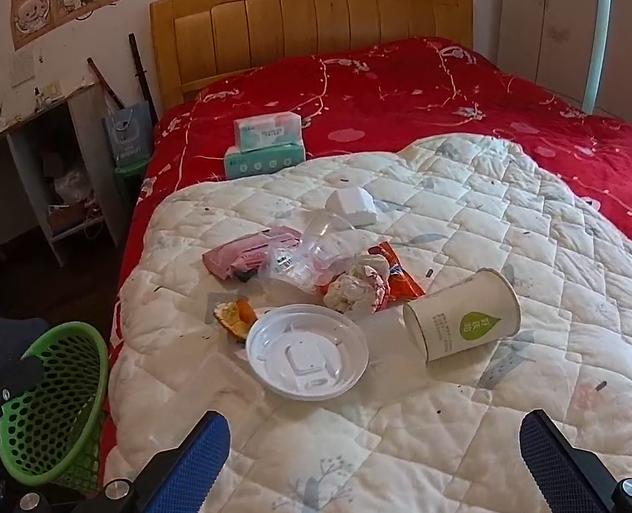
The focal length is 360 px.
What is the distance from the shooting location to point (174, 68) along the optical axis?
1.52 metres

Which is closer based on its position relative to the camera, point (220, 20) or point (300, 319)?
point (300, 319)

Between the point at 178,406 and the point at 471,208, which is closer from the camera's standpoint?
the point at 178,406

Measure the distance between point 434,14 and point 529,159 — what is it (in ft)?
5.17

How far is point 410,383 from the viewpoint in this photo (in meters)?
0.27

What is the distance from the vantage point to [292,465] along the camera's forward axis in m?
0.21

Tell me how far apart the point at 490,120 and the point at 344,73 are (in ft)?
2.27

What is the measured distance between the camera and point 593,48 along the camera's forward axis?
1.26 meters

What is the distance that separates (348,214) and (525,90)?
1288mm

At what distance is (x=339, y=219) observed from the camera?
0.47 meters

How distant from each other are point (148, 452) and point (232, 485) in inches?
3.23

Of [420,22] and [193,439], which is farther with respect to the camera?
[420,22]

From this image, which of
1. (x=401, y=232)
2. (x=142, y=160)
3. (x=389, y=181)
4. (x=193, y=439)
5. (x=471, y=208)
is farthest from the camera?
(x=142, y=160)

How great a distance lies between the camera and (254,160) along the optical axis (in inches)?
26.30

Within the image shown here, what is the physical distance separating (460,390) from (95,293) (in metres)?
1.50

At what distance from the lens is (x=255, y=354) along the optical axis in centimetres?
26.7

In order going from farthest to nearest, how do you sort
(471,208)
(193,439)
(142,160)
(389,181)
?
(142,160) > (389,181) > (471,208) > (193,439)

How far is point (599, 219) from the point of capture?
0.47 metres

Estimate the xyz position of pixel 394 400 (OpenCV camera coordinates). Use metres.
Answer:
(0.060, 0.113, 0.262)

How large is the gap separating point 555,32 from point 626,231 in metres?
1.81

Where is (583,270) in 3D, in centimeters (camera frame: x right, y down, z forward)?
(34.2, 0.6, 37.2)

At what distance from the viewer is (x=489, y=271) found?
0.29 metres

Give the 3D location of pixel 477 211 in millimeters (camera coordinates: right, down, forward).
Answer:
(237, -74, 496)
